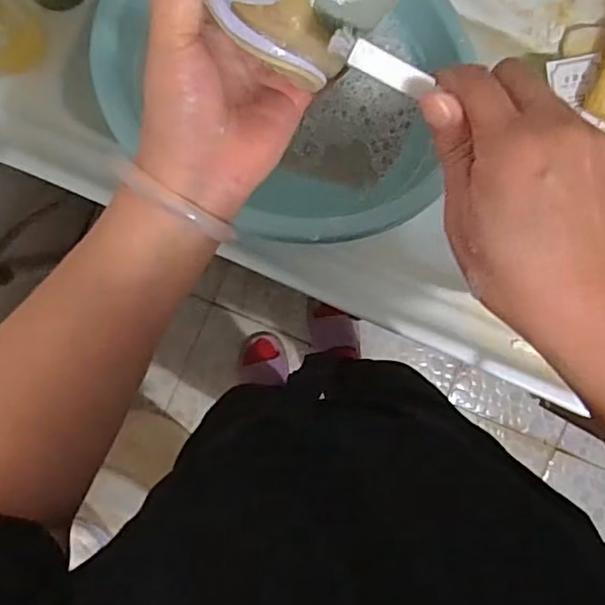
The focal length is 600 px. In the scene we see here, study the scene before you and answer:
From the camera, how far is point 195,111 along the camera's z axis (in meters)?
0.28

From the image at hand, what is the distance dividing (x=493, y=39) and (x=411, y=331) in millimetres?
339

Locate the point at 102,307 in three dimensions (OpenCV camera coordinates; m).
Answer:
(-0.098, 0.002, 0.303)

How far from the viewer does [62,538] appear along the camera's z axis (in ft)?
1.20

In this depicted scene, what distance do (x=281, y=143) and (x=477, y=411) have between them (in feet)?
4.22

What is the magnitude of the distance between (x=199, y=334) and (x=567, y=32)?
3.251 ft

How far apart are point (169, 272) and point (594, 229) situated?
0.660 feet

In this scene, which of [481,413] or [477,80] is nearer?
[477,80]

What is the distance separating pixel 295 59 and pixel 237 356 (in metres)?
1.16

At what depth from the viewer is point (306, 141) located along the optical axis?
65.4 centimetres

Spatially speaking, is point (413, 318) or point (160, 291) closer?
point (160, 291)

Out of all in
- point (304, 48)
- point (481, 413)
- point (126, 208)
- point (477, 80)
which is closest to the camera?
point (477, 80)

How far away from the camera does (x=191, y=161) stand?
286mm

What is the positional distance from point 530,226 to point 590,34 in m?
0.51

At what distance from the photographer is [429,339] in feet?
2.04

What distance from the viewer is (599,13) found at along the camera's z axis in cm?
62.0

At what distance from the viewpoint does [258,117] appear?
303mm

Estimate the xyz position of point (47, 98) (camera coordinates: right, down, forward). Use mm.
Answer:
(-264, -213, 633)

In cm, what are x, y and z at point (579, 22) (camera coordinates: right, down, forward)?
(30.0, -30.2, 62.1)

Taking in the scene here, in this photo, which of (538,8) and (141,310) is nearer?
(141,310)

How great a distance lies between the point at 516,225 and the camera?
0.23 metres

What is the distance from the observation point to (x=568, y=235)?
0.24 m

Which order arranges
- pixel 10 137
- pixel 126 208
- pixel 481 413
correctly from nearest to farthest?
pixel 126 208 < pixel 10 137 < pixel 481 413
